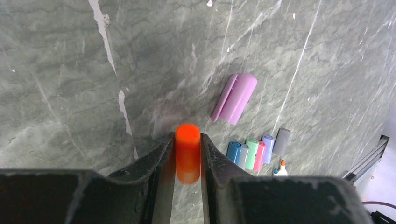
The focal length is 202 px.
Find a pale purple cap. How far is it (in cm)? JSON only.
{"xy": [235, 97], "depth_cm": 14.9}
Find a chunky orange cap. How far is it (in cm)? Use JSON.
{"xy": [187, 158], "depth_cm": 13.2}
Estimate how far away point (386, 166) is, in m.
0.587
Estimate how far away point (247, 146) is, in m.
0.196
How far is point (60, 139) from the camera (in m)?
0.111
